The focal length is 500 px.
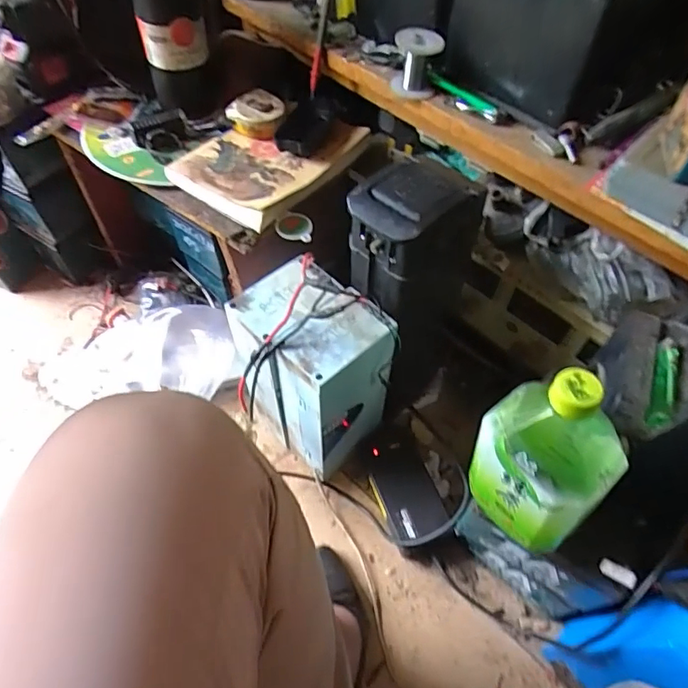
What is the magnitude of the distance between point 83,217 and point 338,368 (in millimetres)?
564

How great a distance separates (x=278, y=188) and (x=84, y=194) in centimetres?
38.0

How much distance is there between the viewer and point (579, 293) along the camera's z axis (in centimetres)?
54.3

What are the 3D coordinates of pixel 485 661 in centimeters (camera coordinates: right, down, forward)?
(16.6, 37.1, 58.3)

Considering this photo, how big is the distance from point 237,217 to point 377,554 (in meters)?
0.454

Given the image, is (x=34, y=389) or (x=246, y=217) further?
(x=34, y=389)

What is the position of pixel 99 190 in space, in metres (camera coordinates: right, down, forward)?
(-0.376, -0.236, 0.765)

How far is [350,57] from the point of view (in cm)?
60.8

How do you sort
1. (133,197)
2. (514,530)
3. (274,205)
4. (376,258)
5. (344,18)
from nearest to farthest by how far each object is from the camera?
(514,530), (376,258), (274,205), (344,18), (133,197)

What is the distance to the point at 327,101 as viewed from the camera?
2.187 ft

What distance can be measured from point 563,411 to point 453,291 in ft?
1.073

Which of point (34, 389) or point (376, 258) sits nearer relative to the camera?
point (376, 258)

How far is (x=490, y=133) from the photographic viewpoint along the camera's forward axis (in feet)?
1.698

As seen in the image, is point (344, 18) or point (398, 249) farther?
point (344, 18)

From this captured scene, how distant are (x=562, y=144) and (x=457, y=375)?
14.68 inches

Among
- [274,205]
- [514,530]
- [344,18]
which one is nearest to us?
[514,530]

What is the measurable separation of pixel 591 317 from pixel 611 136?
0.185 meters

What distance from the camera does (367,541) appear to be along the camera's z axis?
25.66 inches

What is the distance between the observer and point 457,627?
1.974 feet

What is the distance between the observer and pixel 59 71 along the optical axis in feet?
2.286

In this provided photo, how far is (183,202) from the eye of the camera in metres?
0.599

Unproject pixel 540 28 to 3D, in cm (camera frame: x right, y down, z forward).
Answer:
(19.3, -31.0, 49.0)

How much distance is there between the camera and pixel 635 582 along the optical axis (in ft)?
1.360
